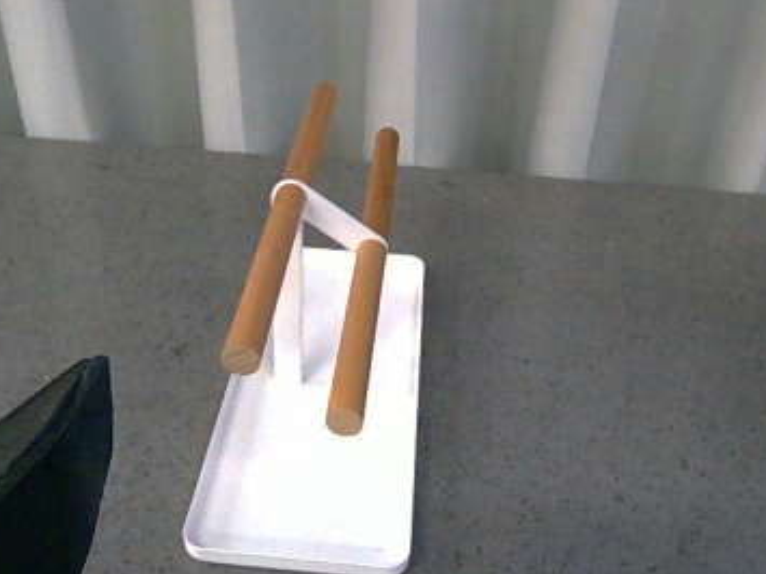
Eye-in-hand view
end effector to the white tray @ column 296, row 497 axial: 219 mm
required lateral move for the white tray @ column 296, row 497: left
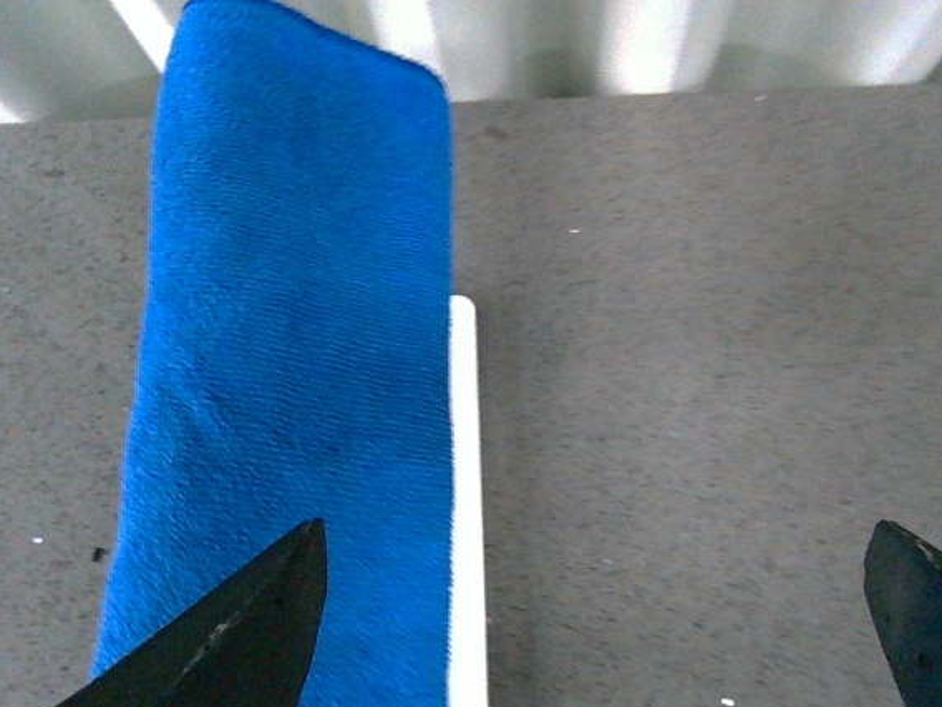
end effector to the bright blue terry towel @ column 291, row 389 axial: 105 mm
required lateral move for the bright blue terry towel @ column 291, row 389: left
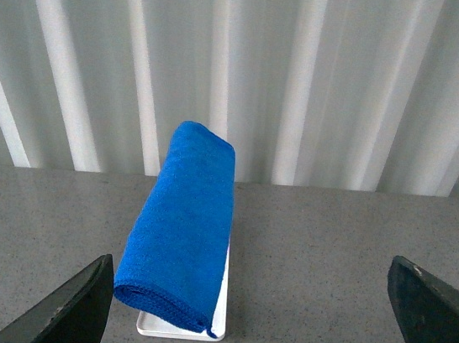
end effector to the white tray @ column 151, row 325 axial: 193 mm
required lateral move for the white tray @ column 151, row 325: left
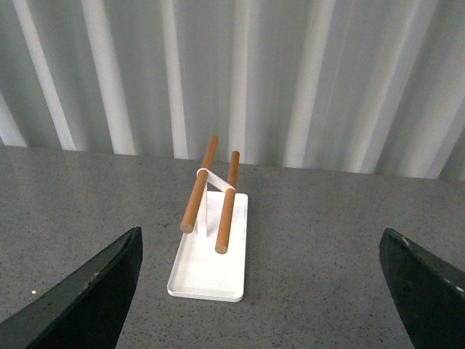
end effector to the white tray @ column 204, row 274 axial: 220 mm
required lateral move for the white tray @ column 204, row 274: left
